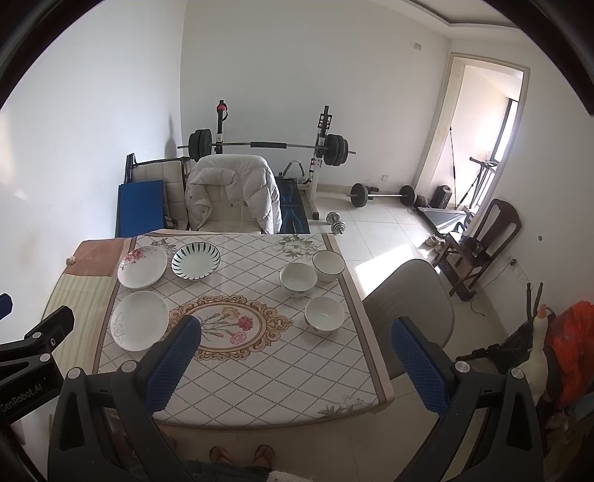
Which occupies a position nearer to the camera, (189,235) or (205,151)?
(189,235)

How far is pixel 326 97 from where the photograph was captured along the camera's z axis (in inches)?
77.91

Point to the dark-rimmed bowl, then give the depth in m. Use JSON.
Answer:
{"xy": [329, 265], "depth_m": 0.772}

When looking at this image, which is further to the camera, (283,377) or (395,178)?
(395,178)

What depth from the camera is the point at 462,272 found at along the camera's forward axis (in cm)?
188.8

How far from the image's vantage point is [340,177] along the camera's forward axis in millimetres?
2676

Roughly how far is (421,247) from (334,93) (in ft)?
6.184

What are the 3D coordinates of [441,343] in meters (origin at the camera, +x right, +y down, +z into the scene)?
(0.441, 0.276, 0.550)

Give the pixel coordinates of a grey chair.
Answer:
(412, 311)

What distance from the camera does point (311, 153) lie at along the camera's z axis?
2.333 metres

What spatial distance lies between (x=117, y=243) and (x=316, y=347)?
890mm

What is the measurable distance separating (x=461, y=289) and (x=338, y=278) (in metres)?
1.759

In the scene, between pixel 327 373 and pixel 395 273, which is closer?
pixel 327 373

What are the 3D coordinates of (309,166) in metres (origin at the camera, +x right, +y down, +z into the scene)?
(0.155, -0.948, 2.420)

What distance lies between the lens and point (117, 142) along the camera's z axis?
0.927 m

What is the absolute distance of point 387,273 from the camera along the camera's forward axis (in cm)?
186.8

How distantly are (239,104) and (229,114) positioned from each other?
0.479ft

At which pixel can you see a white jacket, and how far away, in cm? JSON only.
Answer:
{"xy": [233, 193], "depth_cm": 130.8}

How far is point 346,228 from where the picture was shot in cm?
225.4

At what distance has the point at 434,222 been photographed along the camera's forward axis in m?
2.492
